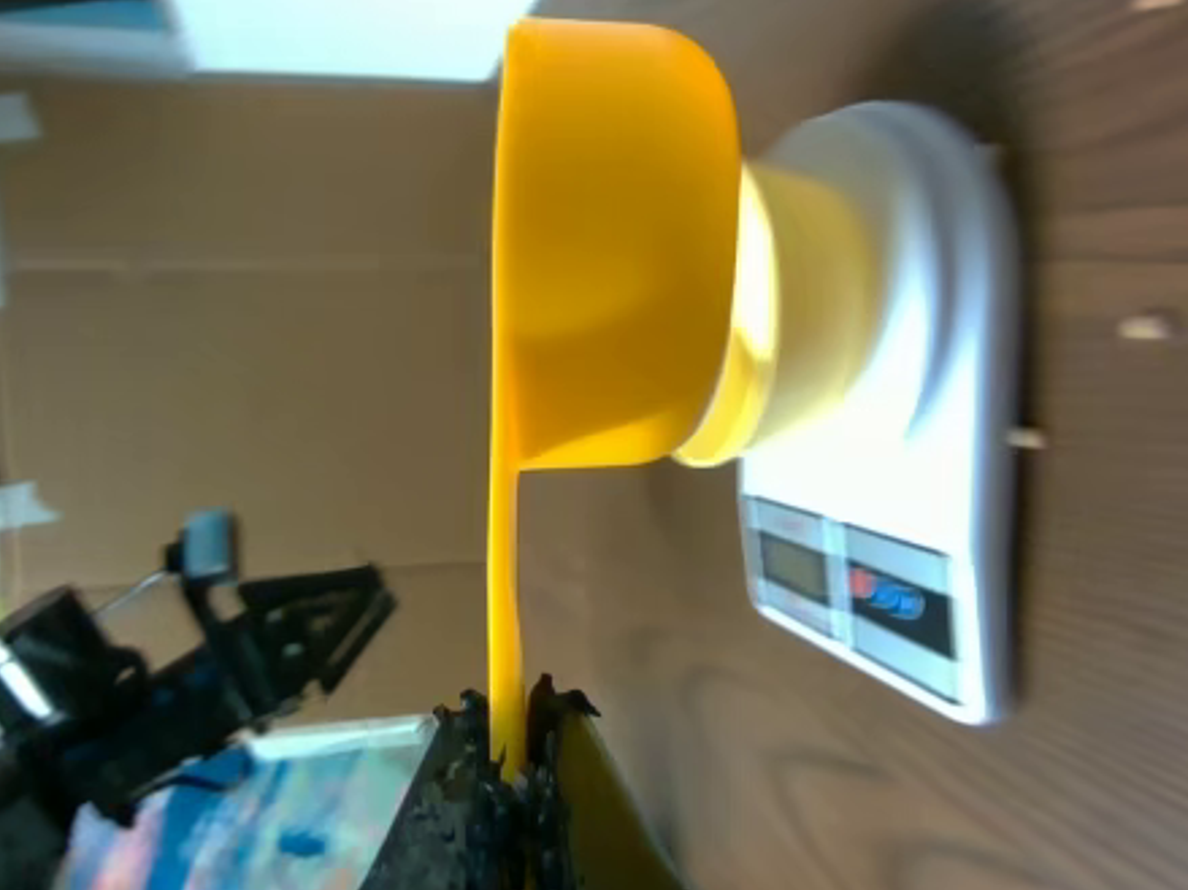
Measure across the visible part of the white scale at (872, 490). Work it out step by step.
True span ≈ 21.5 cm
Opposite edges: (871, 674), (887, 104)
Span in the image = sqrt((887 - 871)^2 + (674 - 104)^2) = 570 px
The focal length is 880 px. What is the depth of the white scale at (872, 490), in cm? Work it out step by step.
Distance = focal length * true span / span in the image = 880 * 21.5 / 570 = 33.2 cm
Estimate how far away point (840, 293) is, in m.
0.293
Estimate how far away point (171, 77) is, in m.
1.008
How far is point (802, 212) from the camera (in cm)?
29.3
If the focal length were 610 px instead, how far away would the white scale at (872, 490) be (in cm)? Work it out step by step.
Distance = focal length * true span / span in the image = 610 * 21.5 / 570 = 23.0 cm
